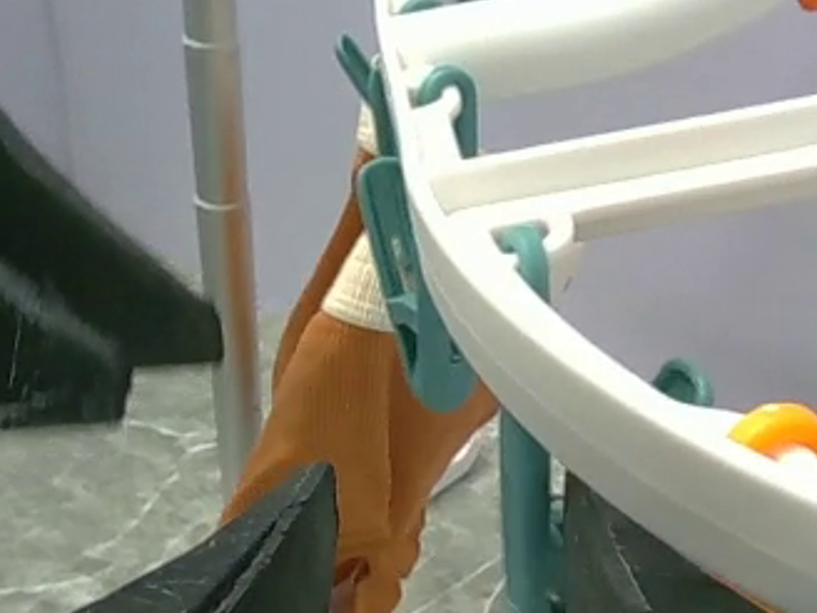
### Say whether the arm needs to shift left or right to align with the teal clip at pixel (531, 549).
Right.

